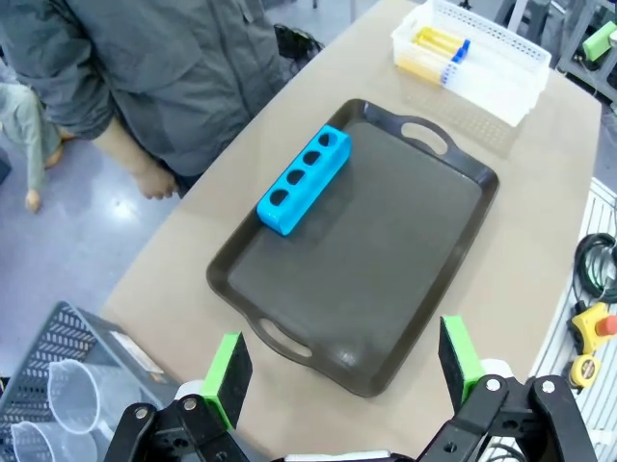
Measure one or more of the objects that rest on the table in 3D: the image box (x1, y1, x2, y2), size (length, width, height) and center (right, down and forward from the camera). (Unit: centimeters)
- dark brown tray: [207, 100, 498, 397], [41.4, 28.7, 2.2], [8.2, -0.6, 49.6] cm

